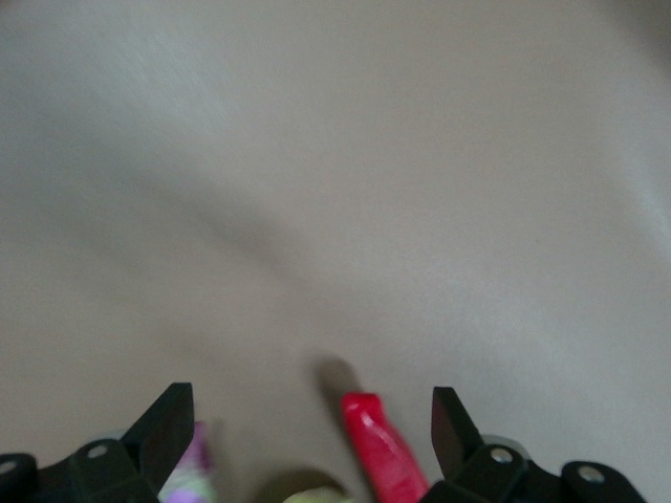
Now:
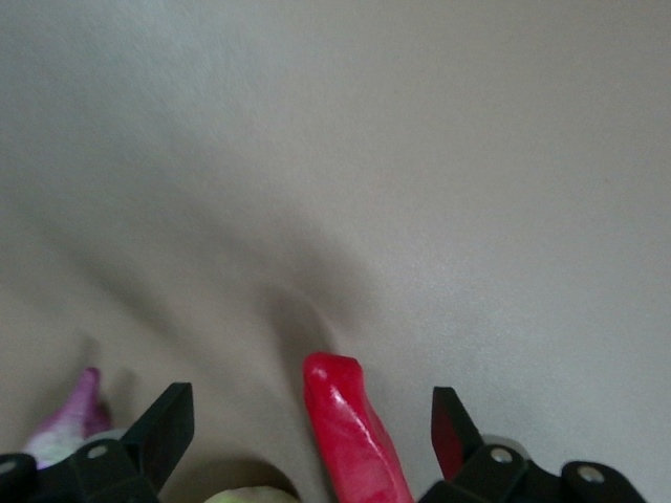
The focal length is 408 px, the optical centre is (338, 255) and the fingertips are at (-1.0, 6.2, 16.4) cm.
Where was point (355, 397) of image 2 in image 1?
[380, 418]
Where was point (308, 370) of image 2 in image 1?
[344, 404]
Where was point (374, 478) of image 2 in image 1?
[398, 472]
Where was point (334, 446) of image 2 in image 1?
[368, 454]
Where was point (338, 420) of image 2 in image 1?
[368, 436]
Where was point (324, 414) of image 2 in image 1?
[358, 433]
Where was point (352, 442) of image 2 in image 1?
[380, 449]
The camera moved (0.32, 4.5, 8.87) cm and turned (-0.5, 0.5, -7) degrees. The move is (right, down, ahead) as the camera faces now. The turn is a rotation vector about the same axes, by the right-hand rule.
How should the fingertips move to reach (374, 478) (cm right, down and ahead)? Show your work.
Same point in image 1: (398, 472)
Lens distortion: small
Without the rotation = (398, 472) rotated by (0.5, -0.5, 7) degrees = (368, 473)
Disparity in x = 368 - 374 = -6 px, too small to triangulate
Estimated depth ≈ 17.1 cm
Right of the camera = (x - centre x) * depth / focal length = (374 - 338) * 17.1 / 408 = 1.5 cm
Down from the camera = (y - centre y) * depth / focal length = (478 - 255) * 17.1 / 408 = 9.3 cm
Offset = (right, down, depth) - fingertips = (1.5, 9.3, 17.1) - (-1.0, 6.2, 16.4) = (2.5, 3.1, 0.7) cm
Would closing now pinch that exact spot? no
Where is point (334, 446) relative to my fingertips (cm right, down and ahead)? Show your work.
Same point in image 1: (368, 454)
Lens distortion: small
Without the rotation = (368, 454) rotated by (0.5, -0.5, 7) degrees = (340, 451)
Disparity in x = 340 - 334 = 6 px, too small to triangulate
Estimated depth ≈ 16.8 cm
Right of the camera = (x - centre x) * depth / focal length = (334 - 338) * 16.8 / 408 = -0.2 cm
Down from the camera = (y - centre y) * depth / focal length = (446 - 255) * 16.8 / 408 = 7.9 cm
Offset = (right, down, depth) - fingertips = (-0.2, 7.9, 16.8) - (-1.0, 6.2, 16.4) = (0.8, 1.7, 0.4) cm
Would closing now pinch that exact spot? maybe
